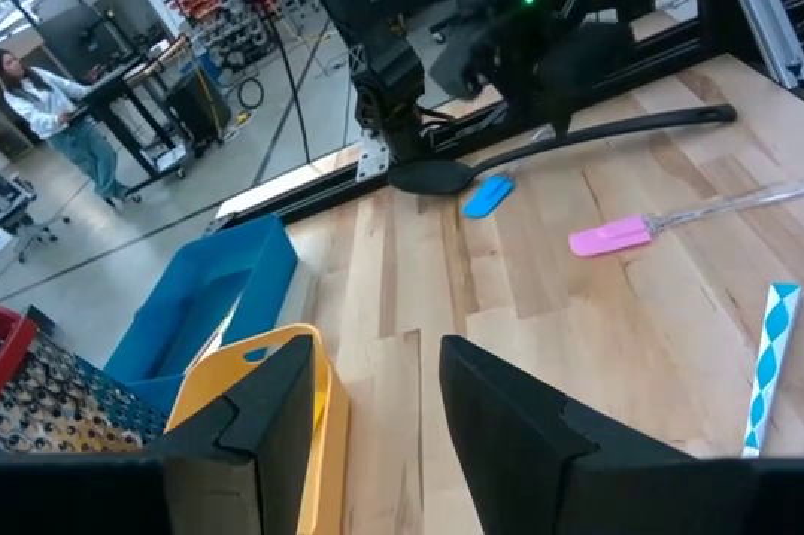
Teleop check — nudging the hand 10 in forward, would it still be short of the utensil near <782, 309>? No
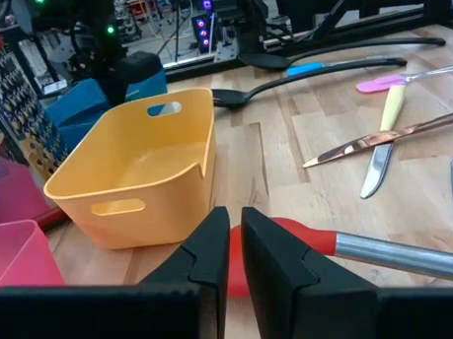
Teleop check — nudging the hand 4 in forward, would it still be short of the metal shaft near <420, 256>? No
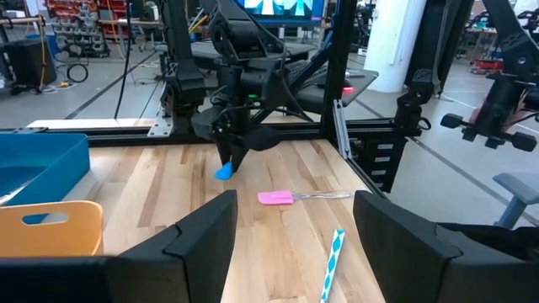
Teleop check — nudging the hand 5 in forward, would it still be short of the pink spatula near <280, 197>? Yes
